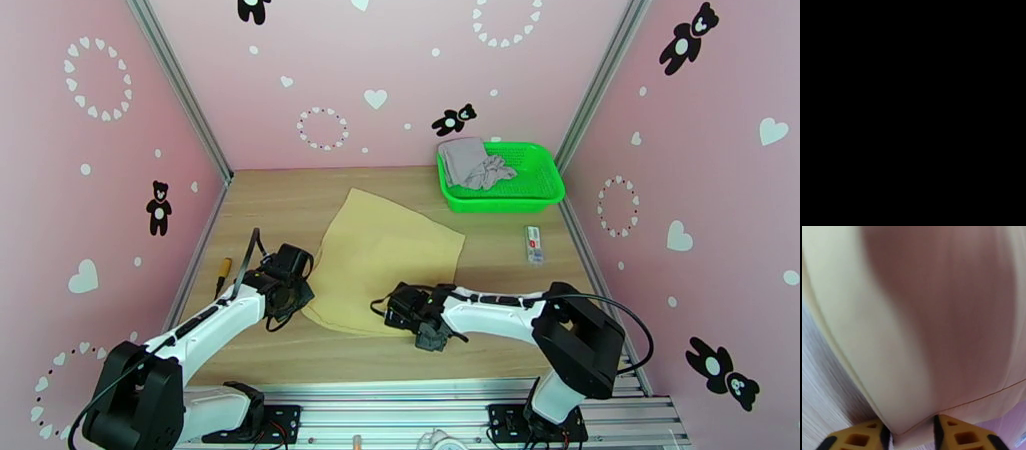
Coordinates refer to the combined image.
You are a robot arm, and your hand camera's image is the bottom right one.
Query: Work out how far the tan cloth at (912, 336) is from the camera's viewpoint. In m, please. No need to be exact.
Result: 0.06 metres.
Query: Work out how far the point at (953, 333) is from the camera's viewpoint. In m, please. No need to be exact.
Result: 0.07 metres.
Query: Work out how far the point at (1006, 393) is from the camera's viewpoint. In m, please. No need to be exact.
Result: 0.11 metres.
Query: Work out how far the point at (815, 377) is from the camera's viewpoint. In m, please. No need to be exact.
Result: 0.06 metres.
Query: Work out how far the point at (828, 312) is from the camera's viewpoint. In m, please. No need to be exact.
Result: 0.05 metres.
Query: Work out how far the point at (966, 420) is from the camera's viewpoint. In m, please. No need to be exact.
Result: 0.11 metres.
